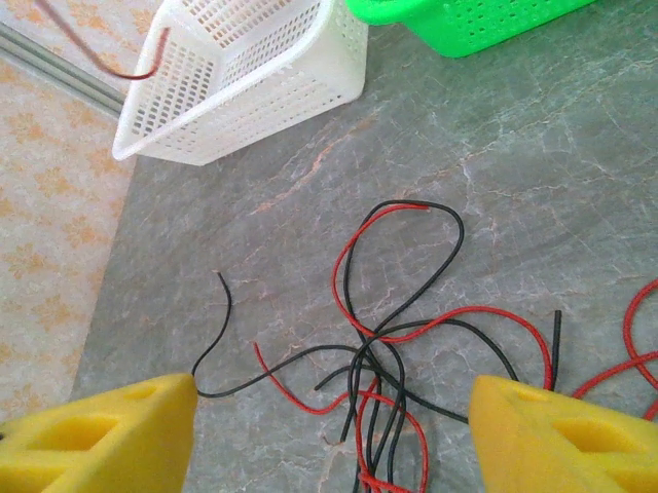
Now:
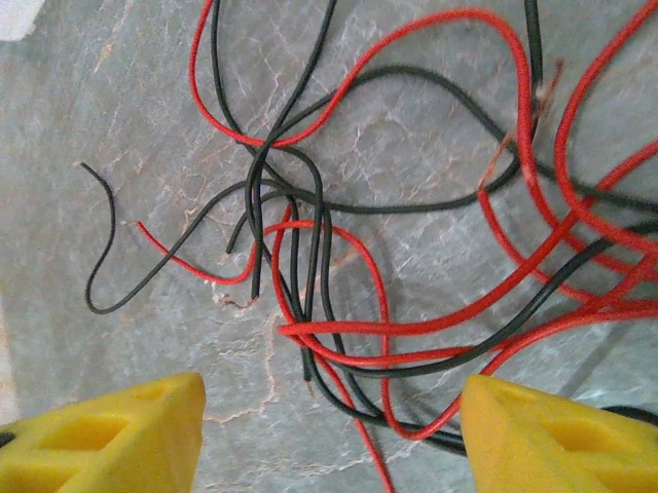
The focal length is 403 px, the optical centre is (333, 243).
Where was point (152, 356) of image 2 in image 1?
[219, 440]
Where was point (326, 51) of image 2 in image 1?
[428, 292]
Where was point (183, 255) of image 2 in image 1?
[277, 375]
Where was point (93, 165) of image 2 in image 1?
[223, 275]
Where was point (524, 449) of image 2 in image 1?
on the gripper
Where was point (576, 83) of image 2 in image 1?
[575, 387]
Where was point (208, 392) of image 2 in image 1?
[260, 489]
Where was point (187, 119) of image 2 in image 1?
[314, 283]
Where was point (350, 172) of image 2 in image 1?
[423, 374]
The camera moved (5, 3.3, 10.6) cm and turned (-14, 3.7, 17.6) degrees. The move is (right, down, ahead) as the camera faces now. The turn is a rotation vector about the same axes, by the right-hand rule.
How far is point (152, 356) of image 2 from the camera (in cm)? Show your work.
In image 1: (219, 440)
Lens distortion: small
With the camera's turn undone = (219, 440) rotated by (14, -3.7, -17.6) degrees = (249, 359)
Parallax in x = 249 - 152 = 97 px
Pixels from centre = 249 - 333 = -84 px
Depth = (focal length × move right - pixels from centre × move ahead) / parallax = (403 × 5 - (-84) × 10.6) / 97 = (2015 - (-890.4)) / 97 = 2905.4 / 97 = 30.0 cm
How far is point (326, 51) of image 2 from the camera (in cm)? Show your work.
In image 1: (428, 292)
Lens distortion: small
With the camera's turn undone = (428, 292) rotated by (14, -3.7, -17.6) degrees = (397, 168)
Parallax in y = 168 - 51 = 117 px
Pixels from centre = 168 - 243 = -75 px
Depth = (focal length × move down - pixels from centre × move ahead) / parallax = (403 × 3.3 - (-75) × 10.6) / 117 = (1329.9 - (-795)) / 117 = 2124.9 / 117 = 18.2 cm
